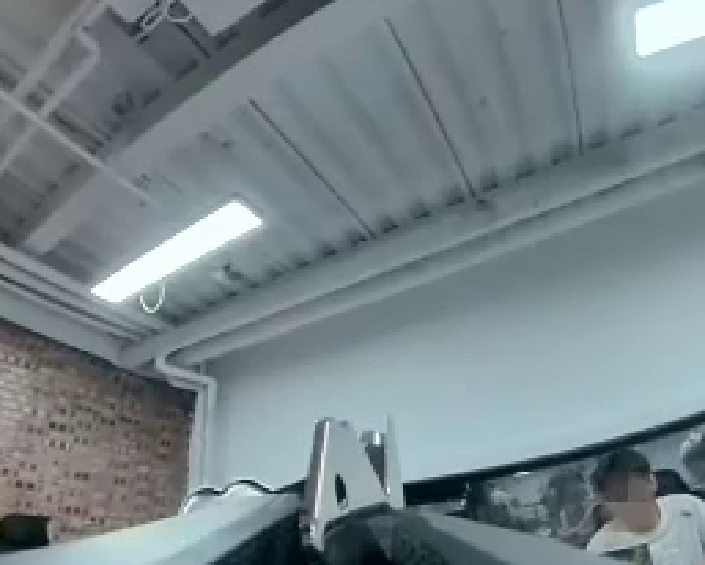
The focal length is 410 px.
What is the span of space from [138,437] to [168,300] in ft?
3.200

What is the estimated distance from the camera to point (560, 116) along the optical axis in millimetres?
1880

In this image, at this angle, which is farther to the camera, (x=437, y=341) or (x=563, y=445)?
(x=437, y=341)

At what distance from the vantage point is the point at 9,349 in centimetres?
202.4

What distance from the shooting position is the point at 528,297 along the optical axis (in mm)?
2235

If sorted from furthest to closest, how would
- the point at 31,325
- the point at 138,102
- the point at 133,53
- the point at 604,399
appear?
1. the point at 31,325
2. the point at 604,399
3. the point at 138,102
4. the point at 133,53

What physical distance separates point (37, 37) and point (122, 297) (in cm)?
123.8

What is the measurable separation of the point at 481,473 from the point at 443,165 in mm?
1665

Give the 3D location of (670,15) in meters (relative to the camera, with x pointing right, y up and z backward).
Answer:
(0.960, 0.812, -0.938)

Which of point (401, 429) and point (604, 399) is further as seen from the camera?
point (401, 429)

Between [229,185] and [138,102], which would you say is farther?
[229,185]

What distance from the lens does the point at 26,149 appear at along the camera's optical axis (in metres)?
1.677

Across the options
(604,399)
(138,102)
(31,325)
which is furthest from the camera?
(31,325)

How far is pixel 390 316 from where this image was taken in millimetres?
2628

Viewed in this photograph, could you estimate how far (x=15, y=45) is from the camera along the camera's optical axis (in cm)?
126.5

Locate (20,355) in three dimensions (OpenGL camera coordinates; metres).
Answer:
(-1.975, -0.432, -2.073)

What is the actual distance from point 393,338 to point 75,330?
6.625 ft

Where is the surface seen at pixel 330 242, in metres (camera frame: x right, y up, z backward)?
(-0.138, 0.250, -2.589)

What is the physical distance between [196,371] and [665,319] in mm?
3014

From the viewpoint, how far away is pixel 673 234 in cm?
192.3

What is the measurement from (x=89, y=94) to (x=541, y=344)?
8.212 feet

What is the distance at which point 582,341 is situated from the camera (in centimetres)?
200.0

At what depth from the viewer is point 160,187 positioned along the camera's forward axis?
6.694 ft
